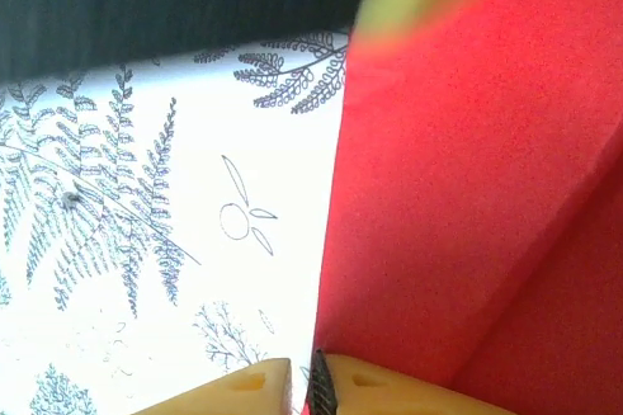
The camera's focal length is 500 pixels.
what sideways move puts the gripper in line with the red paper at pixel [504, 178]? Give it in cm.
2.6 to the right
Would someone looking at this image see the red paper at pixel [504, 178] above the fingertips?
yes
